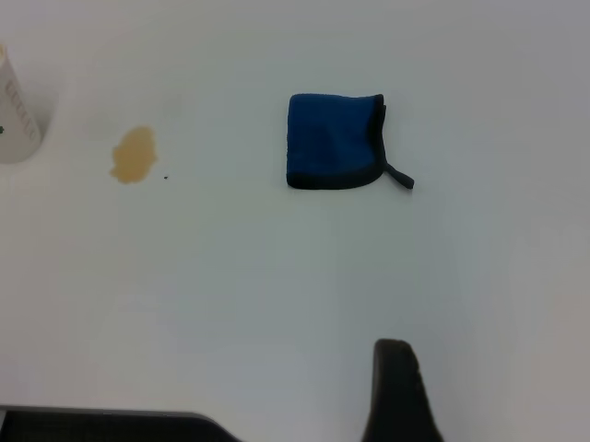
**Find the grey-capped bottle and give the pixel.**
I can't spot any grey-capped bottle.

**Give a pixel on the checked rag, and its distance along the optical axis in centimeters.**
No checked rag in view, so I can't say.

**how far away is the blue rag from the camera in this shot
Use centimeters.**
59.9 cm

